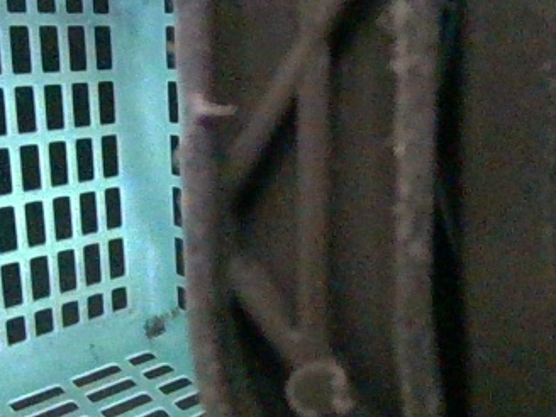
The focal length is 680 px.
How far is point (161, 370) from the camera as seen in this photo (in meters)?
0.34

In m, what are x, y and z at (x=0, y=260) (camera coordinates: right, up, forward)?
(-0.122, -0.023, 0.310)

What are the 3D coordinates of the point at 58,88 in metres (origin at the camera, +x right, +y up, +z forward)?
(-0.099, 0.054, 0.310)

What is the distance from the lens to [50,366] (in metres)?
0.33

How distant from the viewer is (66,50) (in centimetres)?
30.8

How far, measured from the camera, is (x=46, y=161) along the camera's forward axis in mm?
314

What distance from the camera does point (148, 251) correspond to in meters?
0.34

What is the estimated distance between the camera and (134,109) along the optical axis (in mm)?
328

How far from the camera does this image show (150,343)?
359 mm

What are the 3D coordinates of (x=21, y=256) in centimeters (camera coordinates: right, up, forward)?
(-11.5, -2.1, 31.5)

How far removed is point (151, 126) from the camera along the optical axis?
328 millimetres

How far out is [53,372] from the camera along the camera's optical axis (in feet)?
1.09
